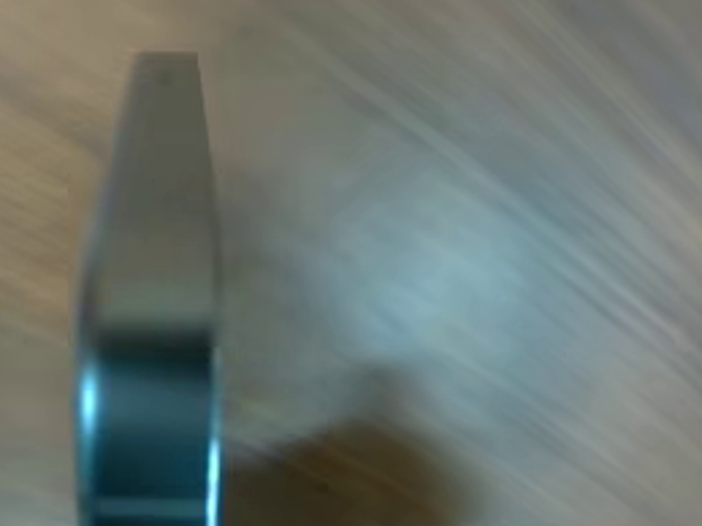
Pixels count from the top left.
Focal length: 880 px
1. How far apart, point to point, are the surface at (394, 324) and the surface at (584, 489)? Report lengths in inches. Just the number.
5.0
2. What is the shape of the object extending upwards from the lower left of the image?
Long, tapering towards the top
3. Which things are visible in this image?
A gripper finger and a streaked, wood-like surface
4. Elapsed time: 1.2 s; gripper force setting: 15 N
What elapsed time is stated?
The stated elapsed time is 1.2 s.
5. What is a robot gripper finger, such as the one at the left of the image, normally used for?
It is normally used for grasping and holding objects.
